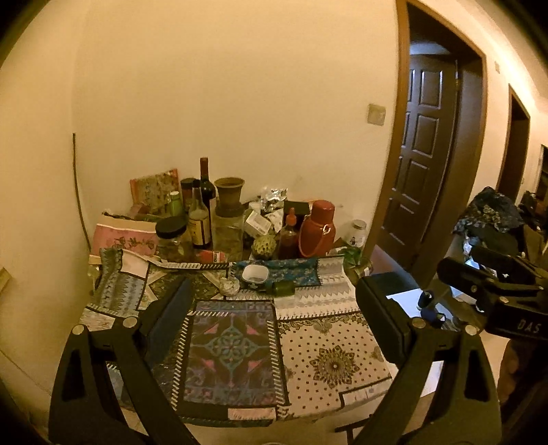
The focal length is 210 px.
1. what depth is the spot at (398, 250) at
Around 1684 millimetres.
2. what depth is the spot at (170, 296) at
Around 90 millimetres.
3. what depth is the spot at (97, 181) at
Around 689 millimetres.
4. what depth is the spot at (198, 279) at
Around 526 millimetres.
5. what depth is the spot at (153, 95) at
Around 582 millimetres.
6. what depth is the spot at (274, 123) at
Around 711 millimetres.
